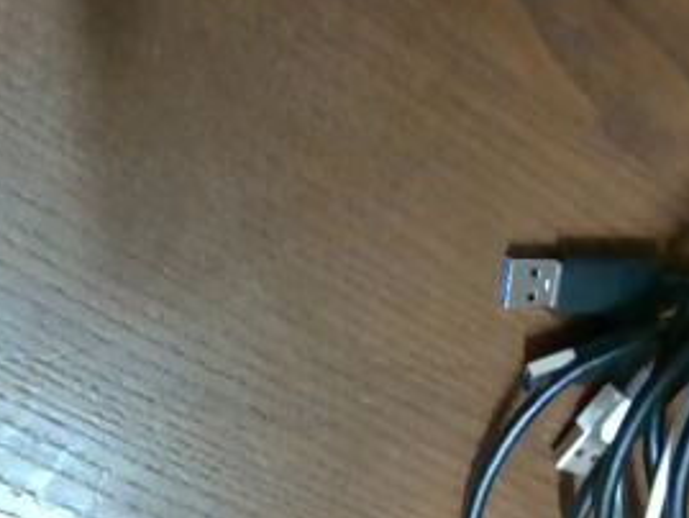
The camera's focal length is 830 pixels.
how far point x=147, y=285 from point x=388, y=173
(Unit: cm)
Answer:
Roughly 5.9 centimetres
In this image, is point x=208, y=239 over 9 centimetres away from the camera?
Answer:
Yep
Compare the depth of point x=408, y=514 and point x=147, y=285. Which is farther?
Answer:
Point x=408, y=514
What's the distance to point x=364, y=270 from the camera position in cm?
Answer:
Roughly 19.3 centimetres
